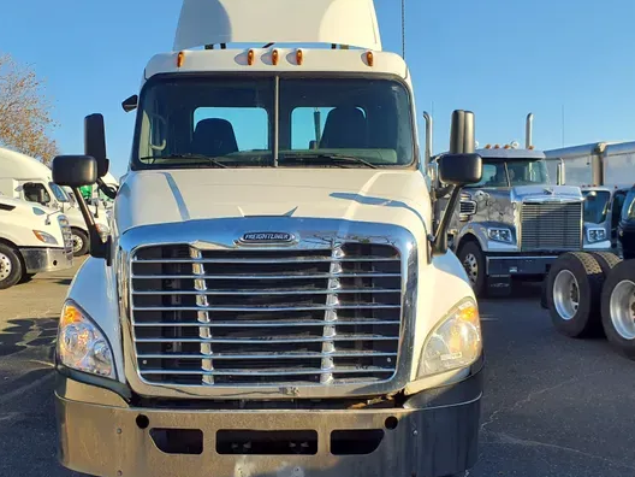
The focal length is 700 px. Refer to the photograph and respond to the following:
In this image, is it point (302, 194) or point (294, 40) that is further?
point (294, 40)

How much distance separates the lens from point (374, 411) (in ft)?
10.9

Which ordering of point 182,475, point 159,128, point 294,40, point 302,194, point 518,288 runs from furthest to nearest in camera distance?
point 518,288
point 294,40
point 159,128
point 302,194
point 182,475

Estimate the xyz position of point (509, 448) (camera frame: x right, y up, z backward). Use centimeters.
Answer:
(129, -142, -471)

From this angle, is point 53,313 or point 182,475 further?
point 53,313

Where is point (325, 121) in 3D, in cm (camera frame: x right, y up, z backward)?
(5, 82, -489)

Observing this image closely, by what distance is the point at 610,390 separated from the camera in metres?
6.06

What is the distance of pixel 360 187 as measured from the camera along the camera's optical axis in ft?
13.7

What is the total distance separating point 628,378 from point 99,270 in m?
4.95

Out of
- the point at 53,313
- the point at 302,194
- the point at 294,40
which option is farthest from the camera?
the point at 53,313

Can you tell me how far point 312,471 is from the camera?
3.25m

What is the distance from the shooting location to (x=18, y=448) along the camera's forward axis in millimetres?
4698

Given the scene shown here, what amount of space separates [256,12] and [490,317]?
5644mm

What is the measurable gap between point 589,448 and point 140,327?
3.16 meters

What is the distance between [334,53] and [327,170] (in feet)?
3.32

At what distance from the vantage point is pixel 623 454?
4.61 meters

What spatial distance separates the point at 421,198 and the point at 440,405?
4.53 feet

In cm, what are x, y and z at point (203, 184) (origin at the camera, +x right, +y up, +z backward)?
(-68, 32, -415)

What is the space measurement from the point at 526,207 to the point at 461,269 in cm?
795

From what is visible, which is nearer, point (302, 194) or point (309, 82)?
point (302, 194)

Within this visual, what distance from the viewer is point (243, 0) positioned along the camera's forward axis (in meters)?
6.01

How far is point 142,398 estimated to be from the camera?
3450 mm

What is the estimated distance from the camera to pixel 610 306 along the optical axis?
7.44 m
